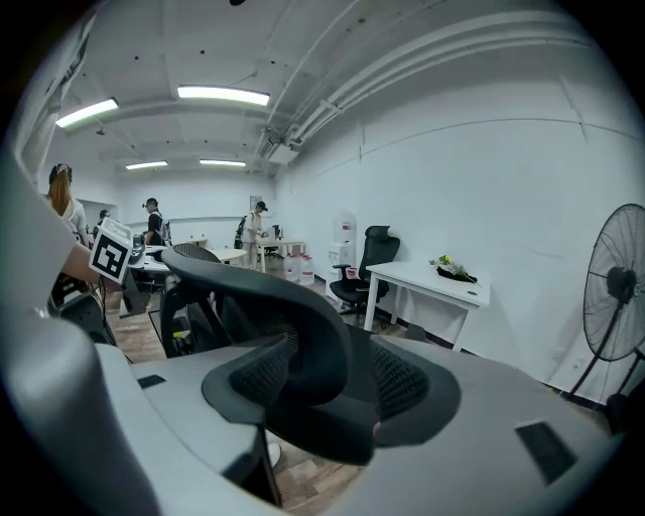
Q1. the surface at column 314, row 238 vs the surface at column 376, row 138, which is further away
A1. the surface at column 314, row 238

Q2. Depth to the surface at column 278, row 149, please. (Unit: feet) Don't use digits.
A2. eleven feet

Q3. From the surface at column 301, row 244, how far is the surface at column 403, row 293 (feet)? Don't use digits.
A3. nine feet

Q4. Work out how far the surface at column 403, row 293 is from the camera's viewpoint. (Unit: feet) Don't use digits.
A4. six feet

Q5. please estimate depth for the surface at column 301, row 244
(Unit: feet) Don't use digits.
A5. thirteen feet

Q6. Give me the range from the camera to the surface at column 365, row 162. (Unit: feet) Don't use digits.
A6. seven feet

Q7. how far is it the surface at column 383, row 188 to the surface at column 314, row 238
(Unit: feet) Don't use digits.
A7. six feet

Q8. Please estimate how far the surface at column 278, row 149 lies from the surface at column 376, row 138. (Unit: feet) Don't use digits.
A8. nine feet

